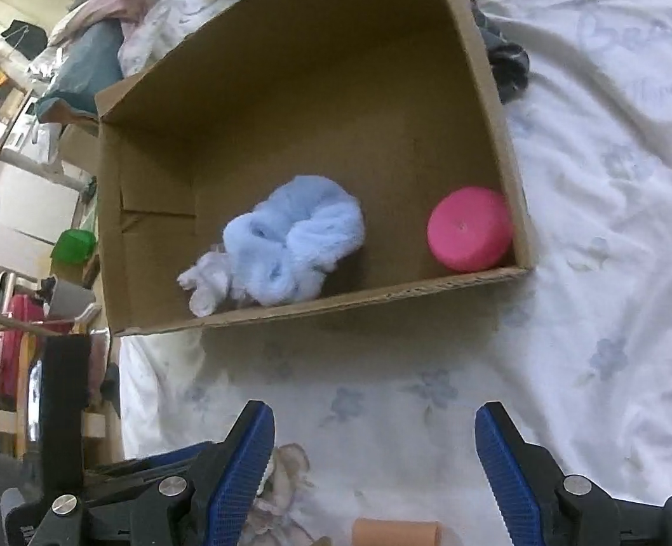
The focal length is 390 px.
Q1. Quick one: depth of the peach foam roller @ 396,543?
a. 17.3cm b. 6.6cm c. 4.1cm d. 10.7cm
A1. a

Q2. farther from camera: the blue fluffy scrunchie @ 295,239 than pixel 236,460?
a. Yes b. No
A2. a

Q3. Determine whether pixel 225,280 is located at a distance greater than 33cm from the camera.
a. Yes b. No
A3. b

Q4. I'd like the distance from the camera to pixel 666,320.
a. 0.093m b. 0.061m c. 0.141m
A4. c

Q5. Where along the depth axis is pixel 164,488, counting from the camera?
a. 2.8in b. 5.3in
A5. a

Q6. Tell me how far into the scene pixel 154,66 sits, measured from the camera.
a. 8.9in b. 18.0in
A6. a

